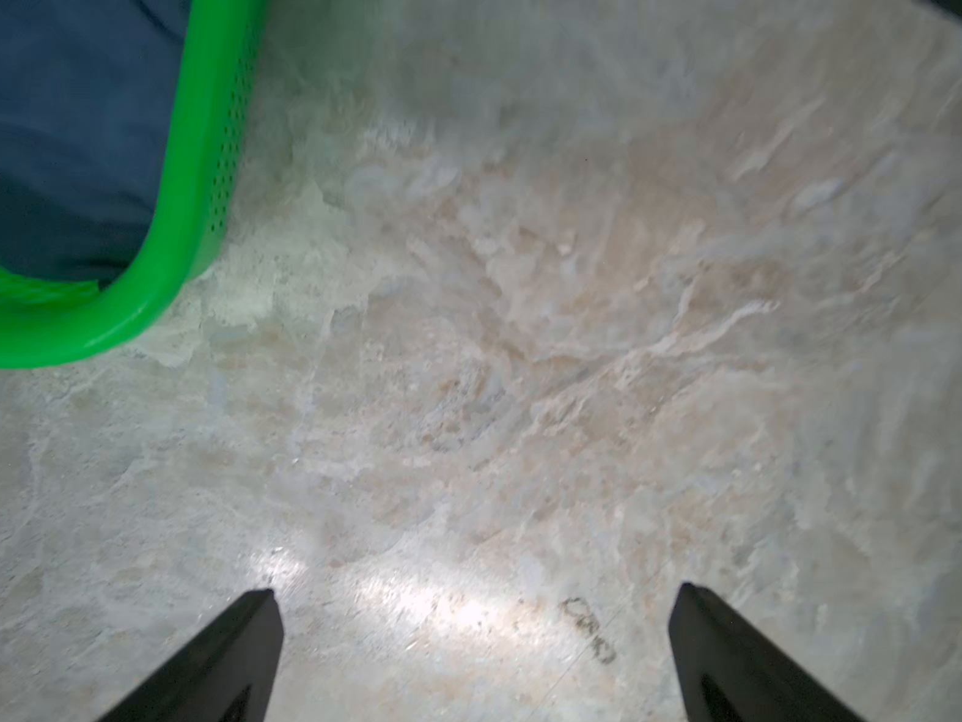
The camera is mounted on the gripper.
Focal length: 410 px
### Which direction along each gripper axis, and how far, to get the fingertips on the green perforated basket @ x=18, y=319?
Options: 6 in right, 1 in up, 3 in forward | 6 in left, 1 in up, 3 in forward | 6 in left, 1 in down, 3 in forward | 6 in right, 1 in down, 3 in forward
6 in left, 1 in up, 3 in forward

